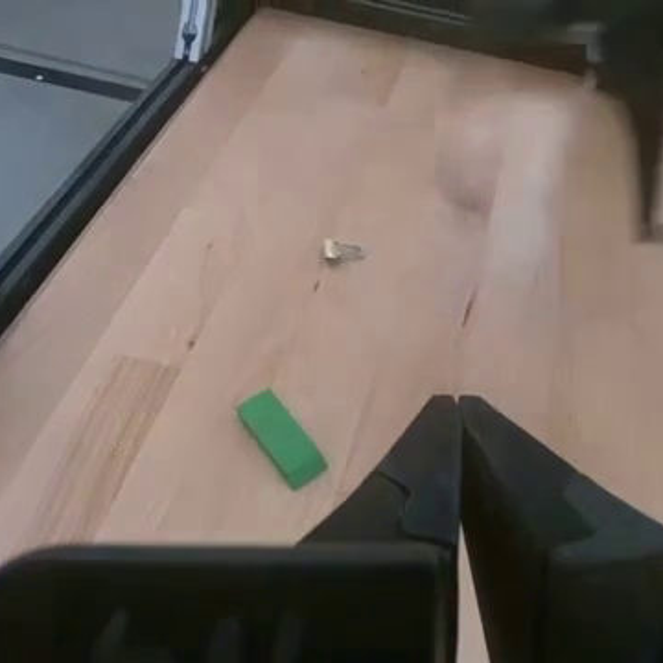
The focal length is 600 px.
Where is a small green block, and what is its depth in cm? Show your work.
Position in the image: (284, 441)
Opposite edges: (251, 396), (312, 479)
Size in the image = √((312 - 251)² + (479 - 396)²) = 103 px
Physical size ≈ 5.2 cm
Depth = focal length × physical size / size in the image = 600 × 5.2 / 103 = 30.3 cm
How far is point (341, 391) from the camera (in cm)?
30.5
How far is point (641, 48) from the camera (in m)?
0.220
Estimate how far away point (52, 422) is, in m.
0.279
